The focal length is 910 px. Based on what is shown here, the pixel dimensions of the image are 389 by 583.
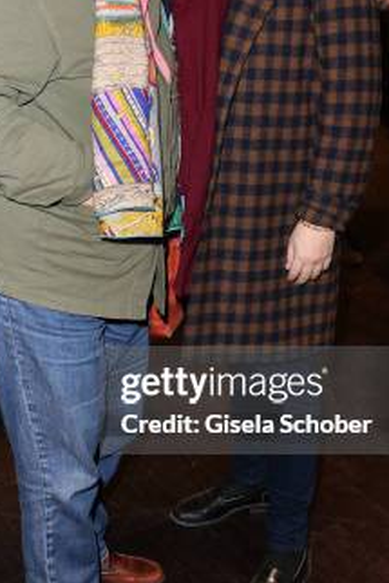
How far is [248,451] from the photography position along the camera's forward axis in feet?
7.18

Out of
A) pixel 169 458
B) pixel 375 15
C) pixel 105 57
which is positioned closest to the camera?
pixel 105 57

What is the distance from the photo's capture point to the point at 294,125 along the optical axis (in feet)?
5.33

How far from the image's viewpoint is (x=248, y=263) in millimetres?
1716

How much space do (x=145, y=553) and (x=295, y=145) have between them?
107 centimetres

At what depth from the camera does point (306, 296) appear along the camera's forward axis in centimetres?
179

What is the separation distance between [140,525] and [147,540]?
59 mm

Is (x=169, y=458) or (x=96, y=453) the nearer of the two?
(x=96, y=453)

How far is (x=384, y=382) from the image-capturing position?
9.50 ft

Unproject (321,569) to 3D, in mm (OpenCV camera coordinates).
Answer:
(284, 620, 2111)

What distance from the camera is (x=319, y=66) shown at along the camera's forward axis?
62.4 inches

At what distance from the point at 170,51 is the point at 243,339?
1.89ft

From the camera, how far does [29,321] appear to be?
148cm

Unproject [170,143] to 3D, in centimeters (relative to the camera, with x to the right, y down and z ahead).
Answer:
(-4, -25, 154)

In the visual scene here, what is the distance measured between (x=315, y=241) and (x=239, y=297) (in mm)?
193

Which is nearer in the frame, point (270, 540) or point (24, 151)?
point (24, 151)

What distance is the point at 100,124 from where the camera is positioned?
1.36 m

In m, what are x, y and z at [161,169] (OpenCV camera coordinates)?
(-0.05, -0.20, 1.46)

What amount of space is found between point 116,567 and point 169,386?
0.92 meters

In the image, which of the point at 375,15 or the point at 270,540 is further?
the point at 270,540

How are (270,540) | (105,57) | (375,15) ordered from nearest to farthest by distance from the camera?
1. (105,57)
2. (375,15)
3. (270,540)

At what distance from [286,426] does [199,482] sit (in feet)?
1.95

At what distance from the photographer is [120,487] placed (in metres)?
2.42
